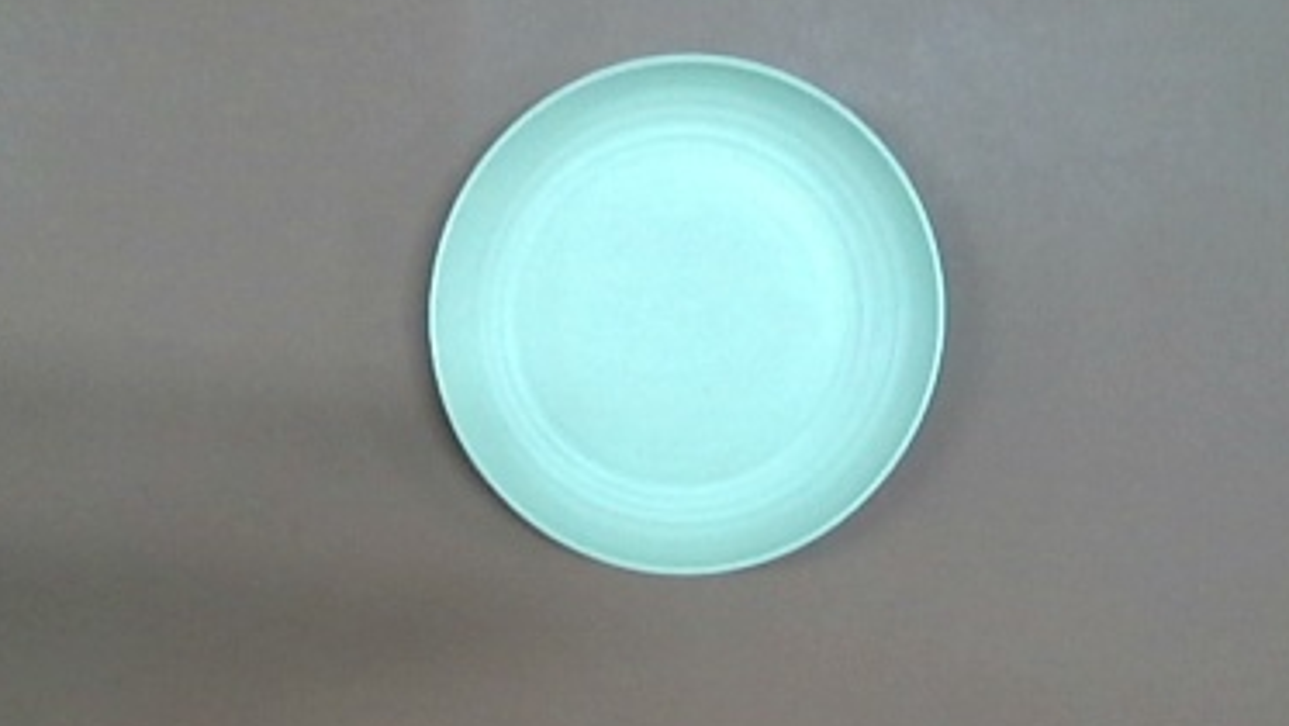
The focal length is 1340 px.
Before the grasp: does the green plate fit within a 10 centimetres grip aperture? Format: JSON
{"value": false}
